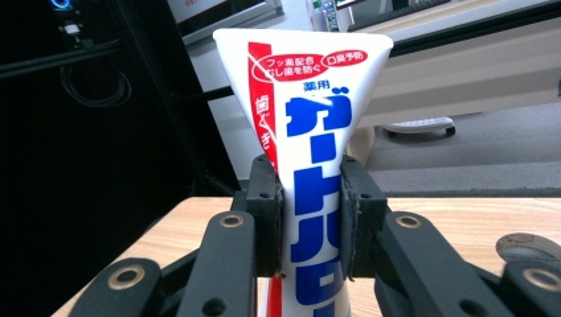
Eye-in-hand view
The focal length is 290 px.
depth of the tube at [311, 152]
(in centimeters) Roughly 8.6 centimeters.
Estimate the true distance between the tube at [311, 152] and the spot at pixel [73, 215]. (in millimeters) It's about 1388 millimeters.
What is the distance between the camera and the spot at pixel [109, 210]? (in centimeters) Approximately 127.5 centimeters.
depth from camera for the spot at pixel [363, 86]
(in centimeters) The camera is 8.8 centimeters from the spot at pixel [363, 86].
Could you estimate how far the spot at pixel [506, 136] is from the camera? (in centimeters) Around 147.6 centimeters.
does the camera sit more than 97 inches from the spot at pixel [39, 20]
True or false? false
